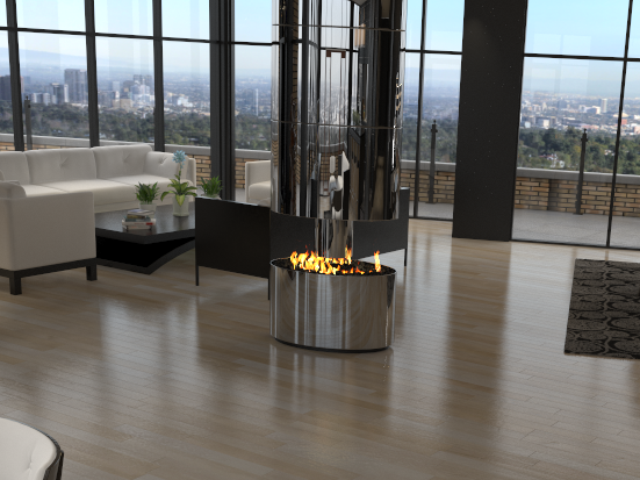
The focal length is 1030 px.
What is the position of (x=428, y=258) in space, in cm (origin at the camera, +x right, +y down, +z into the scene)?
(109, 19, 1032)

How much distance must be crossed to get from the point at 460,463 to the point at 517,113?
6.94 metres

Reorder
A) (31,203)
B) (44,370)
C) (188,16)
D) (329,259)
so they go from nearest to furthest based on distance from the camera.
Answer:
(44,370), (329,259), (31,203), (188,16)

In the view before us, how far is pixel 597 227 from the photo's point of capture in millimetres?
11278

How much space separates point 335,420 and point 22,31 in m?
7.06

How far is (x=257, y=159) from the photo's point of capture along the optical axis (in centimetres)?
1352

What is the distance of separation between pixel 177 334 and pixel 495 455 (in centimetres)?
291

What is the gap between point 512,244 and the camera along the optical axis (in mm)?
11307

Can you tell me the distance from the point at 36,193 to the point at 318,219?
4.31 metres

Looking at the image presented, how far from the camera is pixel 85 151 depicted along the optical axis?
11.4 m

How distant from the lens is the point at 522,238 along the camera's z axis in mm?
11541

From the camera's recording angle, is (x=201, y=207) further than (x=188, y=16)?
No

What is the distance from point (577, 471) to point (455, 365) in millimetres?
1831

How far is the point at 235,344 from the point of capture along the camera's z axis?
6992 mm

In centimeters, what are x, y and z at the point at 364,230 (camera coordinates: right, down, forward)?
(40, -8, 926)

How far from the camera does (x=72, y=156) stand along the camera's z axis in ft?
37.0

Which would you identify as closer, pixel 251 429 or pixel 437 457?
pixel 437 457

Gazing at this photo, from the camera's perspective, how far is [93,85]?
11.8m

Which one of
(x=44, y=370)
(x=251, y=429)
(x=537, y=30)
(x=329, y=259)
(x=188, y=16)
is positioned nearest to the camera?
(x=251, y=429)

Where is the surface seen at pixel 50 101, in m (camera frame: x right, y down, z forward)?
(-2.82, -1.43, 11.44)

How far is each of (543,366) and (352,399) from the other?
1.47 m

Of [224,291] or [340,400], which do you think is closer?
[340,400]

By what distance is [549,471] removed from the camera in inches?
190
